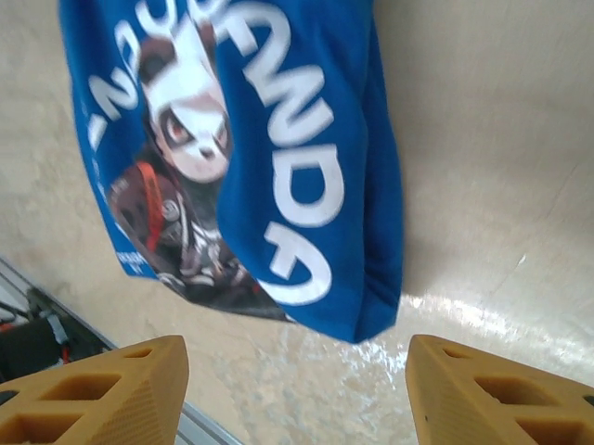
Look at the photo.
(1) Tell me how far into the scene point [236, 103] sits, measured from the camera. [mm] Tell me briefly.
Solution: The estimated depth of point [236, 103] from the camera is 138 millimetres.
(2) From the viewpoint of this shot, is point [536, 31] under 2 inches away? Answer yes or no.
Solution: No
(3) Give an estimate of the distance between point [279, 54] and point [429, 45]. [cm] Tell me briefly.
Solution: From point [279, 54] to point [429, 45] it is 5.7 centimetres.
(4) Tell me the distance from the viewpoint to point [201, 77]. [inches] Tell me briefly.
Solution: Point [201, 77] lies at roughly 6.8 inches from the camera.
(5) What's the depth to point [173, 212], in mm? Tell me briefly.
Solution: Point [173, 212] is at a depth of 201 millimetres.
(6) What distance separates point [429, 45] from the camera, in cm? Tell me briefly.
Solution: In camera coordinates, point [429, 45] has a depth of 13.9 centimetres.
